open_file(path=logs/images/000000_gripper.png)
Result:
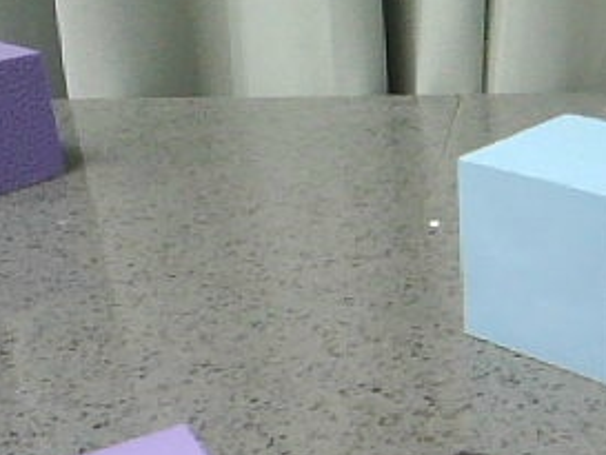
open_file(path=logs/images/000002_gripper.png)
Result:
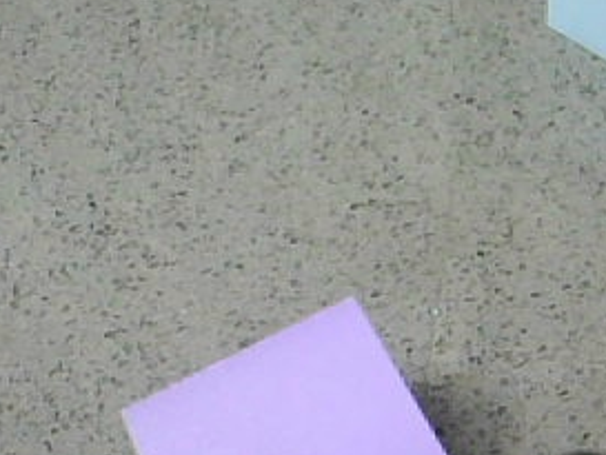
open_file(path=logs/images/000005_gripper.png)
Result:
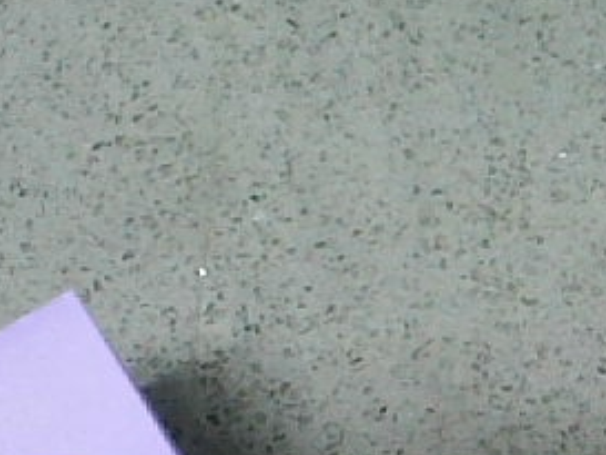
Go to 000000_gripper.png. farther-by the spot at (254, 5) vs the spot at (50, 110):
122 mm
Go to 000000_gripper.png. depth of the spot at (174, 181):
526 mm
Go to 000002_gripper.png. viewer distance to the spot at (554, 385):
308 mm
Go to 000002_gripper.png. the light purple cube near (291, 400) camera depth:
255 mm
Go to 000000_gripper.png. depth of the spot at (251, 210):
479 mm
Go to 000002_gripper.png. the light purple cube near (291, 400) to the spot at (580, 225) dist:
128 mm
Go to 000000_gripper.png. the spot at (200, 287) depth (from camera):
409 mm
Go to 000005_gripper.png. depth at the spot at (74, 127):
308 mm
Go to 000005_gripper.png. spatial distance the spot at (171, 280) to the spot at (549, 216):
100 mm
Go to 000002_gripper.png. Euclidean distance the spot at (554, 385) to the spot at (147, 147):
163 mm
